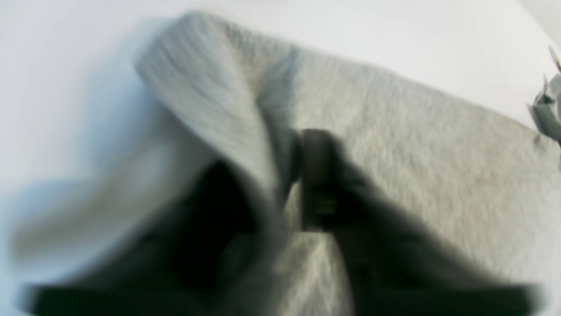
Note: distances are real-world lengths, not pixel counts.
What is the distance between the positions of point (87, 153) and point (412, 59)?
208 millimetres

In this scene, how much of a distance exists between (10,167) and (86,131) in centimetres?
2.7

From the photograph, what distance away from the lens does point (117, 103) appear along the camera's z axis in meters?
0.102

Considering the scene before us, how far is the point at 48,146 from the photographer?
9.0 centimetres

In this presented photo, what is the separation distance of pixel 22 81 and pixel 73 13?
0.120ft

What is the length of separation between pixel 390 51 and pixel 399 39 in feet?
0.052

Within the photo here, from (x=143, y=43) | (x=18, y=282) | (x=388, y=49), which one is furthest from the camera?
(x=388, y=49)

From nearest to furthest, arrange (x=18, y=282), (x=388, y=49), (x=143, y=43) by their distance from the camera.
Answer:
(x=18, y=282), (x=143, y=43), (x=388, y=49)

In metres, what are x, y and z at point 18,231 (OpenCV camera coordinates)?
(-0.095, 0.025, 0.082)

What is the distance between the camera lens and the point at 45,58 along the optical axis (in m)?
0.095

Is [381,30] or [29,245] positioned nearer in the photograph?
[29,245]

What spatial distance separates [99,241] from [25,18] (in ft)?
0.318

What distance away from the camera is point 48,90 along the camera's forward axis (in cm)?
9.3

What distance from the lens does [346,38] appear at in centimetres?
15.9

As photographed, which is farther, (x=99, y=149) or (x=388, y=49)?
(x=388, y=49)

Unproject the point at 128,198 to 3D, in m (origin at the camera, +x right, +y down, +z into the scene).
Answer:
(-0.064, 0.015, 0.097)

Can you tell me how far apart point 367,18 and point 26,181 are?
209 mm

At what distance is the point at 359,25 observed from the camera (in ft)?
0.543

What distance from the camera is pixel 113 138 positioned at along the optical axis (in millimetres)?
100

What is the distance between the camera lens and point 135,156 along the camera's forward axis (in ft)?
0.326

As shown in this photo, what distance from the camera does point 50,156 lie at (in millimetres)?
90

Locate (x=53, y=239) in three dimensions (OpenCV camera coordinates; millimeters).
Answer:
(-85, 29, 86)

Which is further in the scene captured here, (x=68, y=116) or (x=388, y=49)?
(x=388, y=49)
